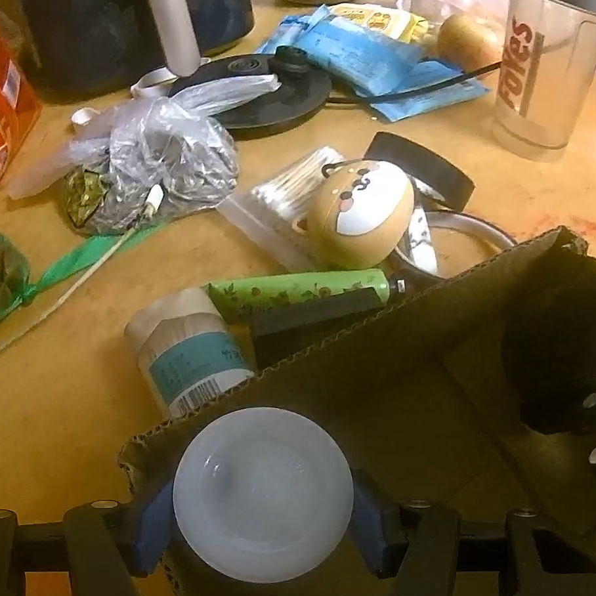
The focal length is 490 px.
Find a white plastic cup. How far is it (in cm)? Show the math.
Pixel: (262, 495)
Opposite edges: (263, 407), (263, 583)
Size in pixels = 583 - 407 = 176 px
Physical size ~ 5.1 cm
Depth = focal length * physical size / size in pixels = 490 * 5.1 / 176 = 14.2 cm
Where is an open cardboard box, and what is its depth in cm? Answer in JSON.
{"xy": [366, 359], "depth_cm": 20.6}
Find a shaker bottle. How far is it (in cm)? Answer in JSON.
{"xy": [550, 57], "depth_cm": 25.6}
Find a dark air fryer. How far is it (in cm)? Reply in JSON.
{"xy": [130, 4], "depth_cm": 36.7}
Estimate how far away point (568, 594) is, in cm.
6.0
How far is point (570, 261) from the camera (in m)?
0.20
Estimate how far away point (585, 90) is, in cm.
27.6
